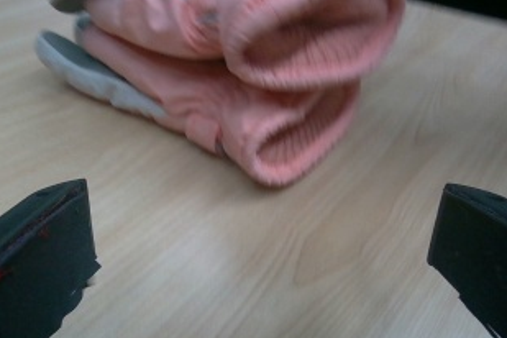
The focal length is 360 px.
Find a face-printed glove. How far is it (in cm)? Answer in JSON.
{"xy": [274, 130], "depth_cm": 17.4}
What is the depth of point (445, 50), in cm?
30.7
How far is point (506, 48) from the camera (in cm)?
30.9
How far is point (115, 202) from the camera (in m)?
0.181
